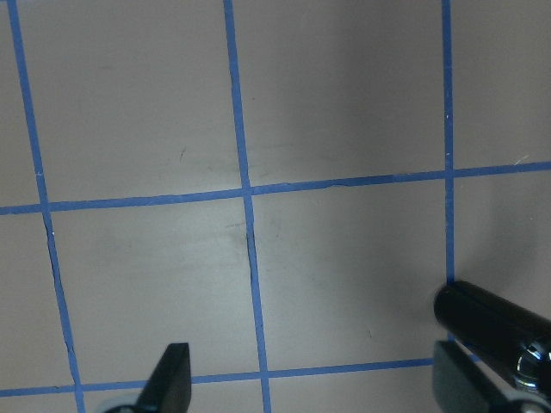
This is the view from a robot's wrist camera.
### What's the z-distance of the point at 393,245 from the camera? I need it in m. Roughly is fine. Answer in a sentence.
Looking through the camera, the point at 393,245 is about 0.48m away.

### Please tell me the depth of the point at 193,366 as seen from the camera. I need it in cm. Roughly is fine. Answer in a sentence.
The camera is separated from the point at 193,366 by 51cm.

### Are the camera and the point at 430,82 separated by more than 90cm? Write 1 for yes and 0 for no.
0

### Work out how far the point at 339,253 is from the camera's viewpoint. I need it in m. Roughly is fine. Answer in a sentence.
The point at 339,253 has a depth from the camera of 0.48m.

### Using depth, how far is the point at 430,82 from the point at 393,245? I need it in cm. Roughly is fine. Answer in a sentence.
From the point at 430,82 to the point at 393,245 it is 19cm.

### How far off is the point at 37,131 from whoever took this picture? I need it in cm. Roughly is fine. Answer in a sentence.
The point at 37,131 lies at roughly 46cm from the camera.

